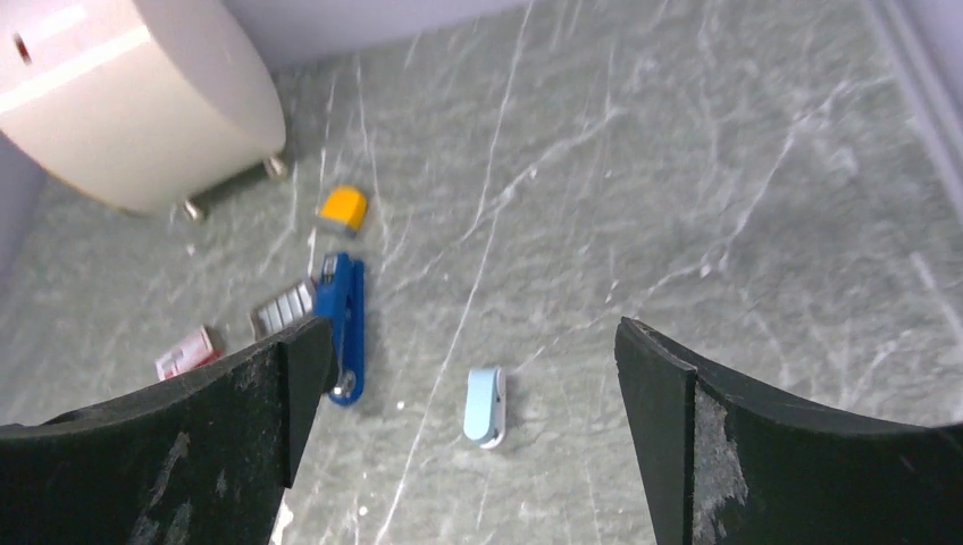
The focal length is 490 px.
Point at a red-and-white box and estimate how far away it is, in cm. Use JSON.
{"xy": [195, 352], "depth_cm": 53.1}
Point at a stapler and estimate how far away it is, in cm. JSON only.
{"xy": [486, 379], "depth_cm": 41.4}
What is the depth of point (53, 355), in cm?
61.0
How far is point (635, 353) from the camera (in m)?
0.126
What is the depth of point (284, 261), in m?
0.564
